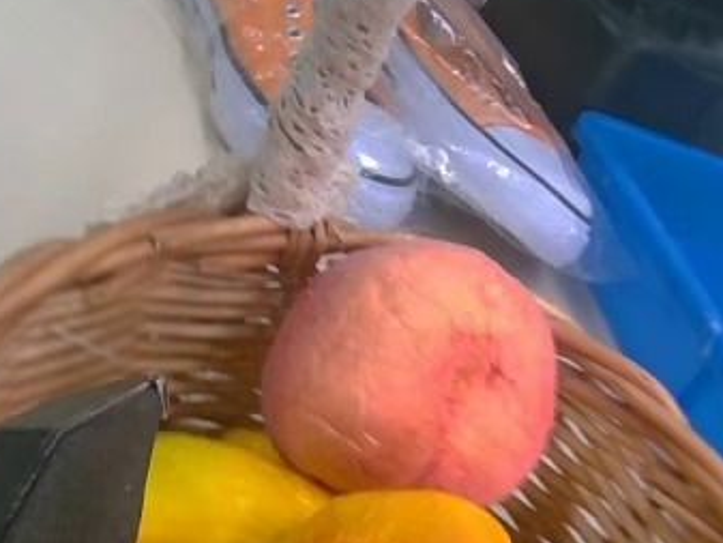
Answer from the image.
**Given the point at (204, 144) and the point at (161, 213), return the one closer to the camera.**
Looking at the point at (204, 144) and the point at (161, 213), what sits nearer the lens is the point at (161, 213).

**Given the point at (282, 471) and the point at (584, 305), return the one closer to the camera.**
Looking at the point at (282, 471) and the point at (584, 305), what sits nearer the lens is the point at (282, 471).

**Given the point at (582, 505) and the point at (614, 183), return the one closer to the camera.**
Looking at the point at (582, 505) and the point at (614, 183), what sits nearer the lens is the point at (582, 505).

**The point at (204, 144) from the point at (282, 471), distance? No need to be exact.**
The point at (204, 144) and the point at (282, 471) are 10 inches apart.

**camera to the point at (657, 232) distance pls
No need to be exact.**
From where the picture was taken, the point at (657, 232) is about 17 inches away.

